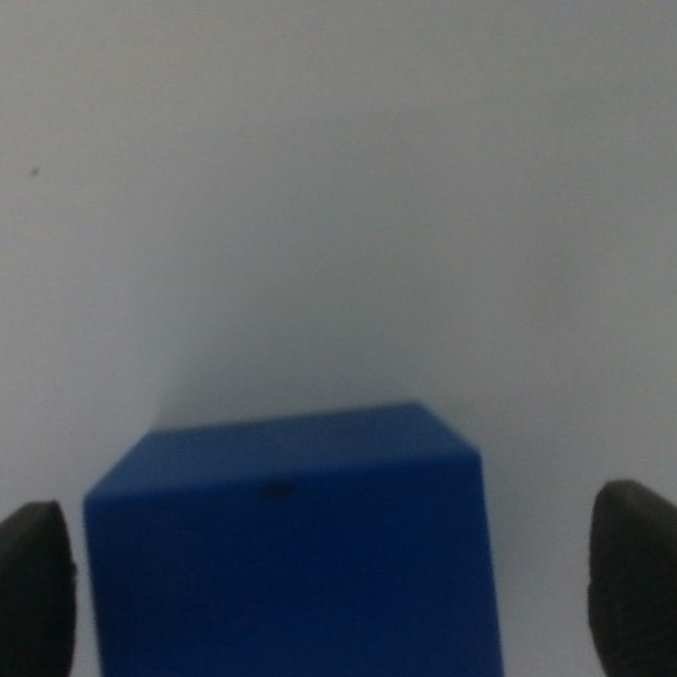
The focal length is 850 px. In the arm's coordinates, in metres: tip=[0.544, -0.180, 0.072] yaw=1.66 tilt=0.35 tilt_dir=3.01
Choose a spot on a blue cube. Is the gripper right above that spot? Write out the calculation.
Blue cube: pixel (288, 542)
Spot straight below the gripper: (339, 558)
Error right in the picture ≈ -0.007 m
Error up in the picture ≈ 0.003 m
Picture right, in the arm's axes = (cos(yaw), sin(yaw)) = (cos(1.66), sin(1.66)) = (-0.089, 0.996)
Picture up, in the arm's axes = (-sin(yaw), cos(yaw)) = (-0.996, -0.089)
Move = error right × picture right + error up × picture up = -0.007 × (-0.089, 0.996) + 0.003 × (-0.996, -0.089) = (-0.002, -0.007) m
New position = tip + move = (0.544, -0.180) + (-0.002, -0.007) = (0.542, -0.187) m
Length of the move = √((-0.002)² + (-0.007)²) = 0.007 m
Lined up (within 0.02 m)? 0.007 < 0.02, so yes
